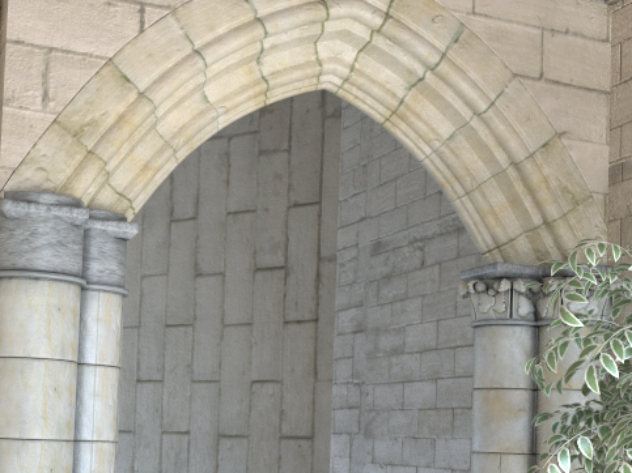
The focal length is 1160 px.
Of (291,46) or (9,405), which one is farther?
(291,46)

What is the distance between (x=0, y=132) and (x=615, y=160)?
6.99ft

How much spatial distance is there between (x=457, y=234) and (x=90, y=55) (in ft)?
7.21

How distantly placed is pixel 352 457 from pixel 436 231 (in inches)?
54.9

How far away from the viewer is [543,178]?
162 inches

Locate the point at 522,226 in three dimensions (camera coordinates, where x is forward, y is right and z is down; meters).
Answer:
(4.23, 0.75, -0.04)

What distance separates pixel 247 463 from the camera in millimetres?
6737

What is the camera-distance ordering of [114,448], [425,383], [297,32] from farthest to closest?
1. [425,383]
2. [297,32]
3. [114,448]

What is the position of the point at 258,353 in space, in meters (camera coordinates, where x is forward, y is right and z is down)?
(6.82, -0.34, 0.69)

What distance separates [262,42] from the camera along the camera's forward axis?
3868 mm

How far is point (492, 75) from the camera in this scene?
411 cm

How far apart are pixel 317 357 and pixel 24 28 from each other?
11.1 ft

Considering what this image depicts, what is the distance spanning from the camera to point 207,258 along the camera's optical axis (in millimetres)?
7210

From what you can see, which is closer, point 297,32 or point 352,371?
point 297,32

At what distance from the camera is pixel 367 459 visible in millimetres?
5903

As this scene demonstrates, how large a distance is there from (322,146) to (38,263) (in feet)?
11.6

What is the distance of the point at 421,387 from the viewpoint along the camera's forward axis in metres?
5.42

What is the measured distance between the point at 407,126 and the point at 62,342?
1.50m

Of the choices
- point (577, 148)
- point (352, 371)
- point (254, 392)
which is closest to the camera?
point (577, 148)

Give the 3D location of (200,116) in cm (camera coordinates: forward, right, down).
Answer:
(384, -37, -38)

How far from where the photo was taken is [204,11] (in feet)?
12.3

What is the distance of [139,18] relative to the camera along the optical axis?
12.0 feet

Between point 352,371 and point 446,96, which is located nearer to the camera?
point 446,96
